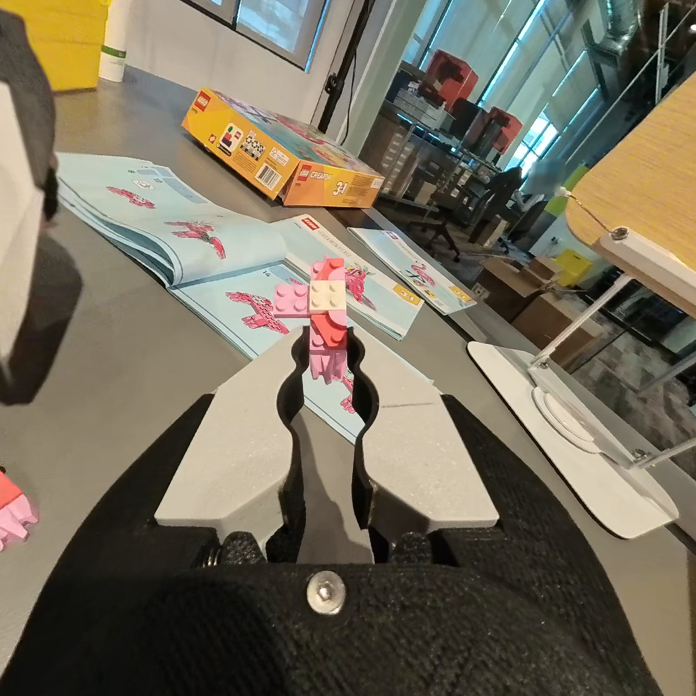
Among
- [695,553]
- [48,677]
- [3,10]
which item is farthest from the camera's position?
[695,553]

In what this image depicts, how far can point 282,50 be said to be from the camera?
2849mm

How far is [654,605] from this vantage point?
238mm

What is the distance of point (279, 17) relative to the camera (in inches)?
106.21

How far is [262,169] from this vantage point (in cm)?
43.4

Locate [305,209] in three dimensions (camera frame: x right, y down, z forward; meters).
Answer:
(-0.064, -0.200, 0.491)

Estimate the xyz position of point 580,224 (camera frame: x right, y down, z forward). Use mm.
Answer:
(229, -121, 352)

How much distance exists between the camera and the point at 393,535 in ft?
0.233

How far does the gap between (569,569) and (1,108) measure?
22.0cm

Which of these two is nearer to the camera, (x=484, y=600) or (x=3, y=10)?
(x=484, y=600)

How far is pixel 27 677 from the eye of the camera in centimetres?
4.1

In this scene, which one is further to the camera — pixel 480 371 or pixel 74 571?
pixel 480 371

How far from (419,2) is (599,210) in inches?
144.20

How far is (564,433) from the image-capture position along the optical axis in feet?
1.135

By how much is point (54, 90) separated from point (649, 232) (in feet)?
2.086

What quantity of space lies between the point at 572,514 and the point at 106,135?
1.908 ft

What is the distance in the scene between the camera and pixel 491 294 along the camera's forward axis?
2.963m

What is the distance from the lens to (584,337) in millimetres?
2428

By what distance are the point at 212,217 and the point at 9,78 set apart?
0.582 ft

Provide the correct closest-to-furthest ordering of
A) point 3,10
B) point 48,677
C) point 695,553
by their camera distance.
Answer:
1. point 48,677
2. point 3,10
3. point 695,553

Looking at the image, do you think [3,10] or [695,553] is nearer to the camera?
[3,10]

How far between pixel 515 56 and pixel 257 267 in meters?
6.159

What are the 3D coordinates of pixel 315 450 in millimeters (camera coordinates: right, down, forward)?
(-20, 61, 195)
